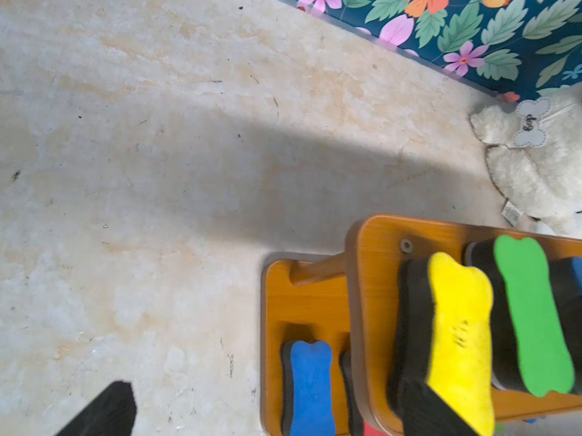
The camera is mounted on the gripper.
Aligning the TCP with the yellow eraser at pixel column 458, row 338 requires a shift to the right.
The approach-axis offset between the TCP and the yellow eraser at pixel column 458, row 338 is 3.7 centimeters.
